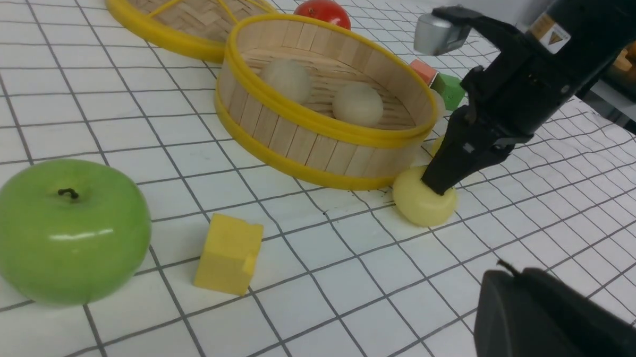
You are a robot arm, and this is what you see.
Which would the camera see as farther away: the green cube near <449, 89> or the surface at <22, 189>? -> The more distant is the green cube near <449, 89>.
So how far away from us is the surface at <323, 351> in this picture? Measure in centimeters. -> That's 30.2 cm.
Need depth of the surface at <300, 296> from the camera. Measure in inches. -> Close to 13.0 in.
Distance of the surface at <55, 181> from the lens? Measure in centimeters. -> About 24.9 cm.
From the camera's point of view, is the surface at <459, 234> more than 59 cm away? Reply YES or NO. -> NO.
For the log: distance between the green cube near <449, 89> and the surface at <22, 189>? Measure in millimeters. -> Around 507 mm.
